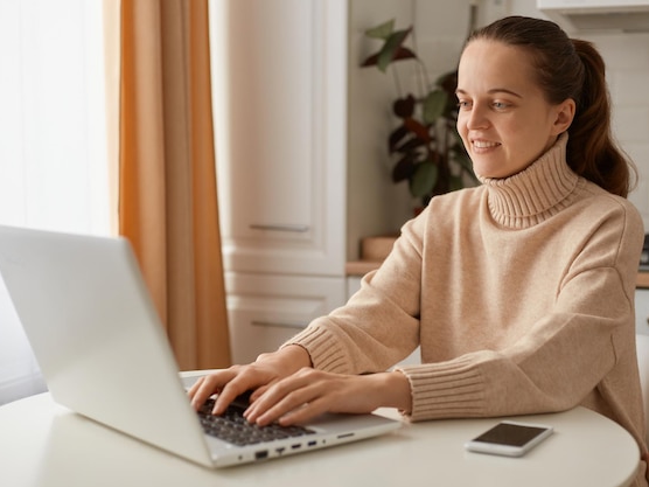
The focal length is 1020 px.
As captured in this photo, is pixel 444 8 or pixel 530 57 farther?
pixel 444 8

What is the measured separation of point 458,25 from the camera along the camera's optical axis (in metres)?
3.12

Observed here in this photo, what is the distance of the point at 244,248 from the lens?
2911mm

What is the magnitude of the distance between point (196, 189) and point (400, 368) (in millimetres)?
1576

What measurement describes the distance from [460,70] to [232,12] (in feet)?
4.66

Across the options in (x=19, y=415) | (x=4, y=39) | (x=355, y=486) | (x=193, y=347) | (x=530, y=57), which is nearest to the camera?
(x=355, y=486)

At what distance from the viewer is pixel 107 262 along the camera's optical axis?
950mm

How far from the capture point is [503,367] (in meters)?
1.29

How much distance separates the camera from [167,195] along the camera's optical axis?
2674 millimetres

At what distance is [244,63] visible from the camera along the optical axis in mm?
2861

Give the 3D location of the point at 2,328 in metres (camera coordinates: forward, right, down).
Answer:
(2.29, -0.73, 0.19)

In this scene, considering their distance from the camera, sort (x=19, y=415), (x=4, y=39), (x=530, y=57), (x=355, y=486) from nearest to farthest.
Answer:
(x=355, y=486), (x=19, y=415), (x=530, y=57), (x=4, y=39)

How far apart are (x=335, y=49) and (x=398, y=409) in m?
1.66

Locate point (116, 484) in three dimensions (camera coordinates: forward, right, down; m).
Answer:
(1.00, -0.21, 0.24)

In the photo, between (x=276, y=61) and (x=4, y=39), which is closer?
(x=4, y=39)

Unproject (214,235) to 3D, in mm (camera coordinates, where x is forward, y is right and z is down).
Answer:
(2808, -305, -23)

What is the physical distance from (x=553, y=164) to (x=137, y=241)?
132 cm

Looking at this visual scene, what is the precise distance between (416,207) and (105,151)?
3.15 feet

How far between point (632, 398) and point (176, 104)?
5.08ft

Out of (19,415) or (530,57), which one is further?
(530,57)

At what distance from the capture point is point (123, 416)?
1.13 m

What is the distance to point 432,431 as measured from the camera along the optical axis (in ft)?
3.94

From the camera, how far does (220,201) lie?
9.63ft
